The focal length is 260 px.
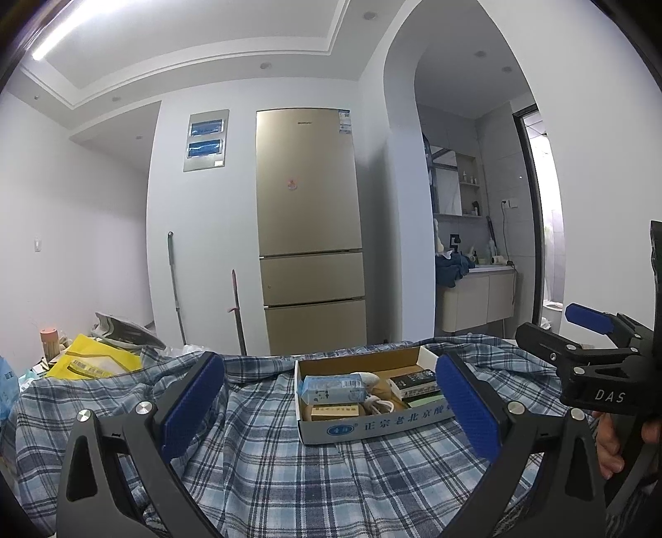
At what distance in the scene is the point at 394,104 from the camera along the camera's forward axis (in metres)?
1.34

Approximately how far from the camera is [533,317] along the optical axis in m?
1.62

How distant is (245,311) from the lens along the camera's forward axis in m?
1.71

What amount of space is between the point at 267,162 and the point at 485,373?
126.5 cm

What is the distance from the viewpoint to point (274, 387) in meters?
0.42

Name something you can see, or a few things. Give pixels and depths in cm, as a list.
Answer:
- blue plaid shirt (289, 463): 22.9 cm

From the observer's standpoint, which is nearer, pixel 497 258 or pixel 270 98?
pixel 270 98

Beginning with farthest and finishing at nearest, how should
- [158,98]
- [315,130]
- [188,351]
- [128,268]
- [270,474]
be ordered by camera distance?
[128,268]
[158,98]
[315,130]
[188,351]
[270,474]

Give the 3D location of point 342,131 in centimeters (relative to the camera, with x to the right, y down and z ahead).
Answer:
(6.6, -81.6, 123.3)

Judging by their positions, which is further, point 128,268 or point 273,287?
point 128,268

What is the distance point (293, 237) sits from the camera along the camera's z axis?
1242 millimetres

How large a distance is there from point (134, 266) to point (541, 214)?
14.565 ft

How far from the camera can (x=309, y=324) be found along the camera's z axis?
1.29 m

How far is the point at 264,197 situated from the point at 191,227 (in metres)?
0.77

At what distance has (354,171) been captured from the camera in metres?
1.27

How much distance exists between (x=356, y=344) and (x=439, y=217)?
1260mm

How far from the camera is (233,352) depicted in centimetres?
171.2

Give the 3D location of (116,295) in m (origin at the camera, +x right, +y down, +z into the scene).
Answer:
(-2.593, 0.195, 2.252)
